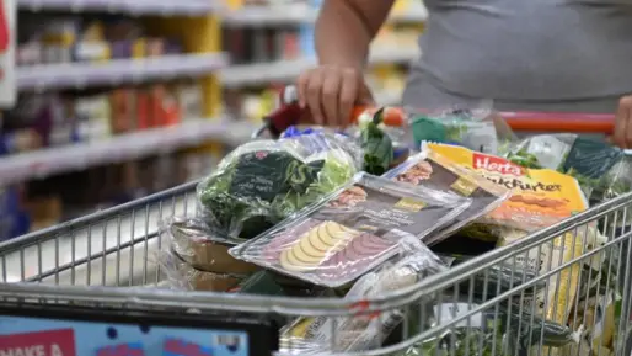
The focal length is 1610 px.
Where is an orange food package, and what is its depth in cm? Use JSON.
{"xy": [524, 187], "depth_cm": 189.3}
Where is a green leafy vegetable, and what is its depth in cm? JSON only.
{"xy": [272, 181], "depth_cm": 183.5}
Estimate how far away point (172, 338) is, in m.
1.49
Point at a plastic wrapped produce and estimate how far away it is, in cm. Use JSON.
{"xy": [359, 323], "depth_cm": 156.1}
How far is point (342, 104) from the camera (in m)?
2.25
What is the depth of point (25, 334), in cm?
153.0
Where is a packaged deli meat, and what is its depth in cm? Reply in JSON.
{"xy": [351, 229], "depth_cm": 171.4}
